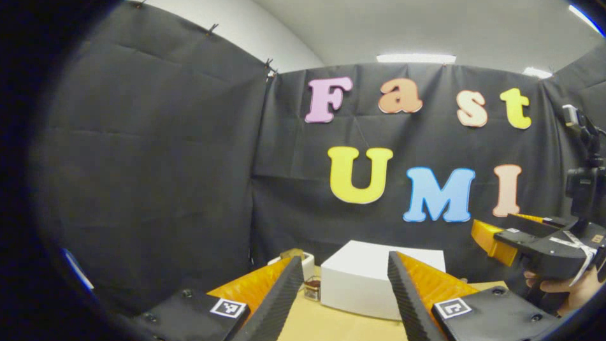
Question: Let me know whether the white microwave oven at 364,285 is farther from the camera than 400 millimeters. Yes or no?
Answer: Yes

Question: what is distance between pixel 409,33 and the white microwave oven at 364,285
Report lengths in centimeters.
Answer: Somewhere around 316.1 centimeters.

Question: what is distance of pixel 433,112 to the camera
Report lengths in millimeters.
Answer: Its depth is about 890 millimeters.

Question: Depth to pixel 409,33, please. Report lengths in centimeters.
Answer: Depth: 190.1 centimeters.

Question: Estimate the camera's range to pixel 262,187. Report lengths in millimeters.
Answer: That's 1283 millimeters.

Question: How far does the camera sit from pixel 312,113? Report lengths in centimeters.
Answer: Roughly 121.4 centimeters from the viewpoint.

